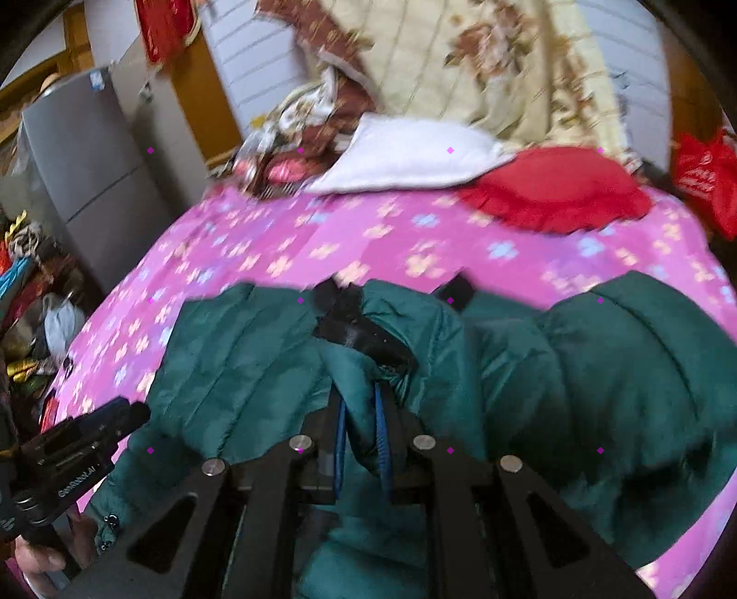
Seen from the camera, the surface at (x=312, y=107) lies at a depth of 71.4 centimetres.
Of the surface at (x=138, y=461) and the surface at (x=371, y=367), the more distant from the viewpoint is the surface at (x=138, y=461).
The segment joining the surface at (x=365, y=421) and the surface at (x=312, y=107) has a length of 94.4 centimetres.
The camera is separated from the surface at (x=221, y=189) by 86.8 centimetres.
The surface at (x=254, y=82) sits 82.0 centimetres from the camera.
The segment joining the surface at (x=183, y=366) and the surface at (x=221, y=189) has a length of 85.7 centimetres.
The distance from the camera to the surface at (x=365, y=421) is 9.6 centimetres.
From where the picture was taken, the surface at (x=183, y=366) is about 25.0 centimetres away.
